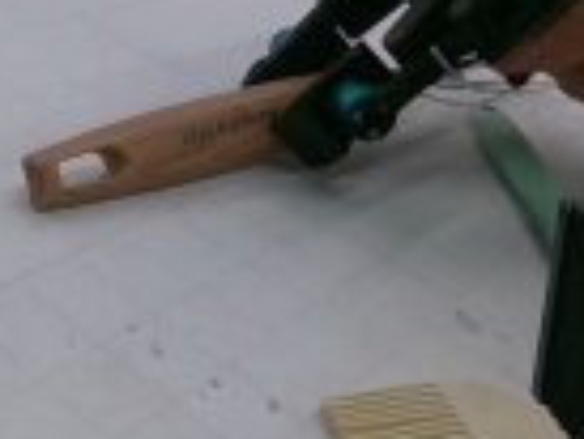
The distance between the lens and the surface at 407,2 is 33 centimeters.
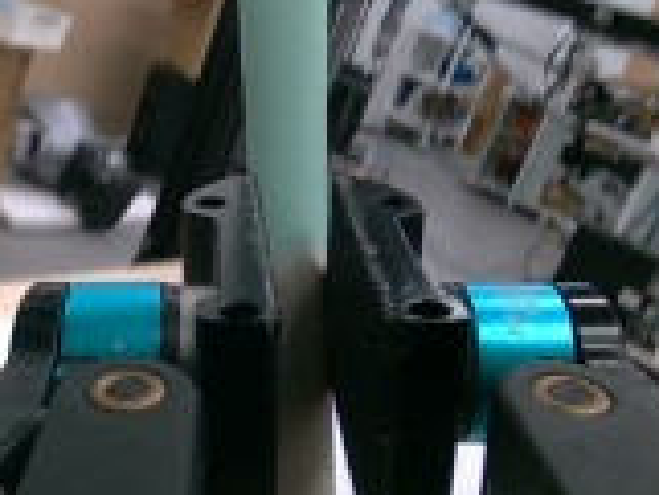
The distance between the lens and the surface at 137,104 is 354 centimeters.
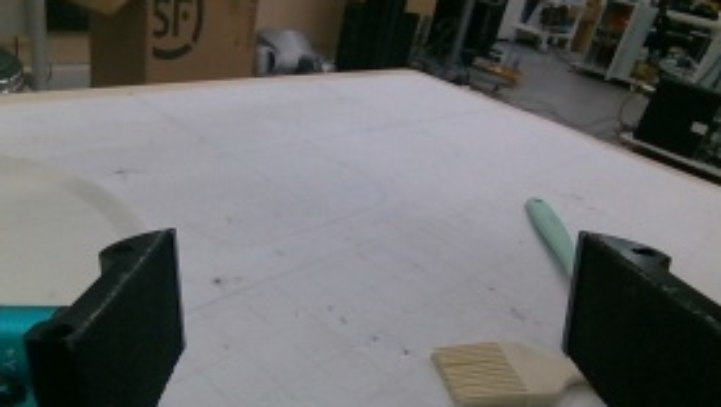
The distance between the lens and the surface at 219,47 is 196 centimeters.
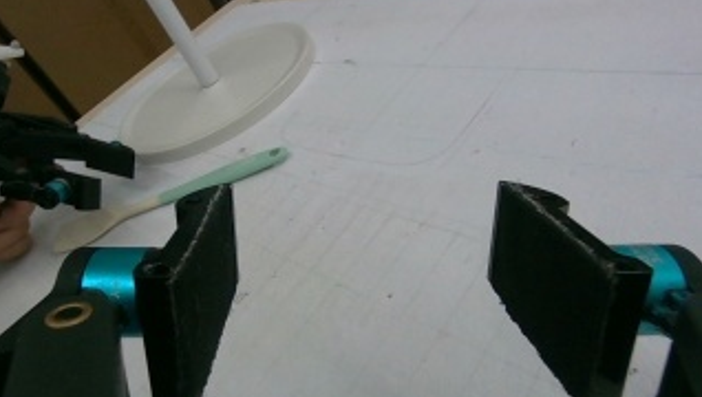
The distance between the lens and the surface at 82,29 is 172 centimeters.
